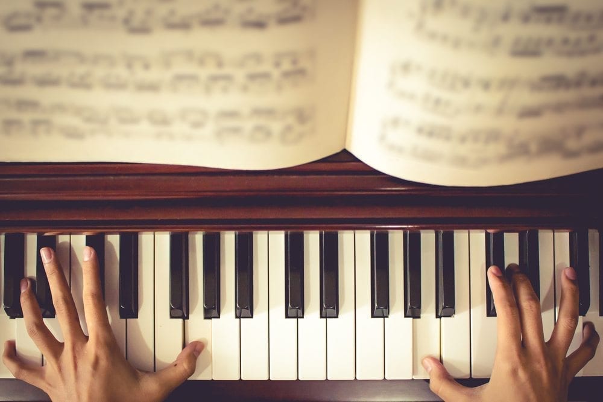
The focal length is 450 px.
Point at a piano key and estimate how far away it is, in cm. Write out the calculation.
Pixel: (312, 316)
Edges: (312, 232), (312, 379)
Apparent size = 379 - 232 = 147 px
Actual size: about 14.9 cm
Distance from the camera = focal length * actual size / apparent size = 450 * 14.9 / 147 = 45.6 cm
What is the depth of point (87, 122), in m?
0.387
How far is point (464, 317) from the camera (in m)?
0.460
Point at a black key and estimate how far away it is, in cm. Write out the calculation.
Pixel: (244, 274)
Edges: (243, 232), (244, 317)
Apparent size = sqrt((244 - 243)^2 + (317 - 232)^2) = 85 px
Actual size: about 8.4 cm
Distance from the camera = focal length * actual size / apparent size = 450 * 8.4 / 85 = 44.5 cm
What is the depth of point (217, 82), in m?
0.365
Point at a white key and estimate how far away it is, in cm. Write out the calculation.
Pixel: (258, 320)
Edges: (252, 379), (262, 232)
Apparent size = sqrt((262 - 252)^2 + (379 - 232)^2) = 147 px
Actual size: about 14.9 cm
Distance from the camera = focal length * actual size / apparent size = 450 * 14.9 / 147 = 45.6 cm
